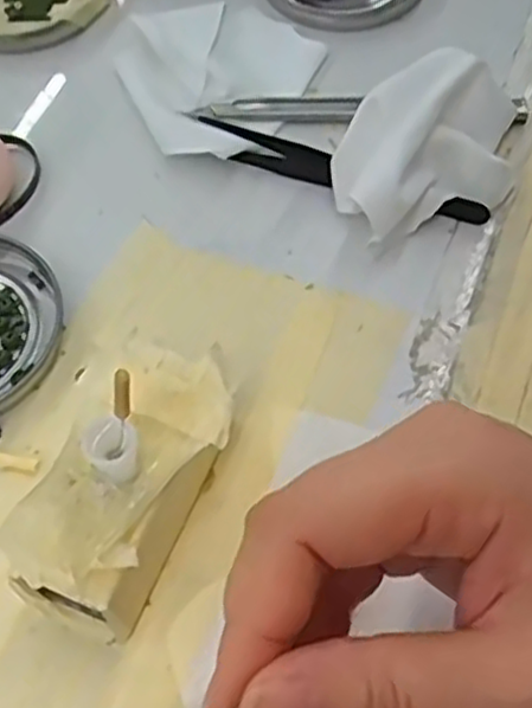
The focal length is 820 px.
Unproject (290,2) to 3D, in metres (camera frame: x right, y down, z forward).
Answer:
(0.011, -0.156, 0.380)

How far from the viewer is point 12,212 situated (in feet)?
1.065

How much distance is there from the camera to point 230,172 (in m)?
0.331

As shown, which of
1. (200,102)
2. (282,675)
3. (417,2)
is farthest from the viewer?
(417,2)

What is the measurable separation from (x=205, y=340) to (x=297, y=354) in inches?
1.33

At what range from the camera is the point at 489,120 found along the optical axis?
1.055 ft

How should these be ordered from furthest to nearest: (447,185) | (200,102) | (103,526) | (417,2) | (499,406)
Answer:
(417,2) > (200,102) > (447,185) > (499,406) > (103,526)

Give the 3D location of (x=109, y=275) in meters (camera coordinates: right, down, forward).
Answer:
(-0.058, -0.029, 0.312)

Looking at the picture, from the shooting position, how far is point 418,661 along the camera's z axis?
157mm

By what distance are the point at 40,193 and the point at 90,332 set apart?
7.0 centimetres

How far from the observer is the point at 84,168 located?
0.338 m

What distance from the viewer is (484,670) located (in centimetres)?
15.5

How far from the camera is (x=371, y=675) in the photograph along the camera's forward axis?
0.510 feet

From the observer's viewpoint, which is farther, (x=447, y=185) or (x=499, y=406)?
(x=447, y=185)

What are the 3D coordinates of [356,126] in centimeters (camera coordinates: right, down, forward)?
(3.3, -8.4, 31.0)

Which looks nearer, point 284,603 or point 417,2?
point 284,603

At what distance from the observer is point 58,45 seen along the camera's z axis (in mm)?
375

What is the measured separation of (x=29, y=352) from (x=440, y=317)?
0.145 m

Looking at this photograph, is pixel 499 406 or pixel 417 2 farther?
pixel 417 2

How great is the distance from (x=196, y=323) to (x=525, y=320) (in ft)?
0.382

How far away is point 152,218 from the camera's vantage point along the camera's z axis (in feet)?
1.064

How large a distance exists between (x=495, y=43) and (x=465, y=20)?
0.022 meters

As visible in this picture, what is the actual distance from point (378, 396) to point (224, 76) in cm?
16.0
